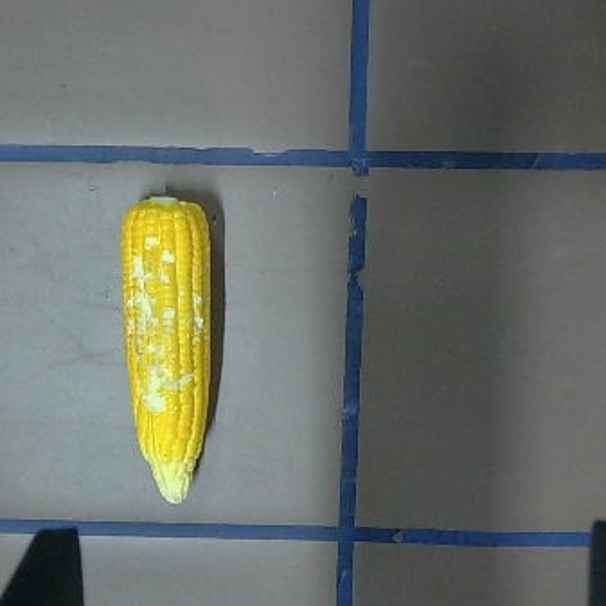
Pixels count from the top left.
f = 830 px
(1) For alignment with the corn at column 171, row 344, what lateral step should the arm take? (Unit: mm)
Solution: left 65 millimeters
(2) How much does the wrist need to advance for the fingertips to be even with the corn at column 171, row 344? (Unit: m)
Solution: approximately 0.314 meters
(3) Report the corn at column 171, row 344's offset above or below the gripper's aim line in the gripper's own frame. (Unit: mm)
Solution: down 32 millimeters
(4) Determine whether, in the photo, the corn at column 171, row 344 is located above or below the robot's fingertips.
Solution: above
